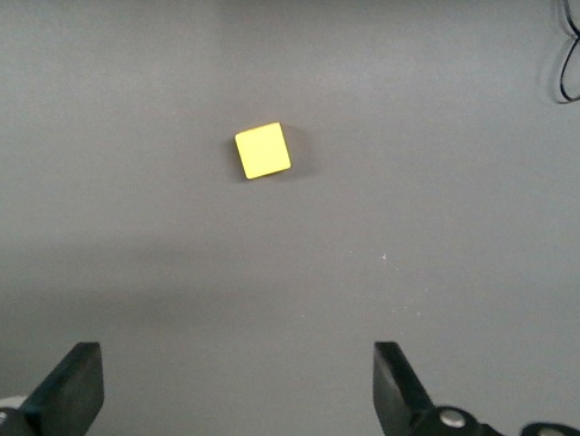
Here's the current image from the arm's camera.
Query: Check: the point at [1, 50] nearer than 21 centimeters to camera? (yes/no)
Result: No.
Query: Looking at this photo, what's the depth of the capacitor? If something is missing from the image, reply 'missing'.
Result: missing
Query: Find the block and give the pixel. If something is missing from the image, reply 'missing'.
Result: [262, 150]
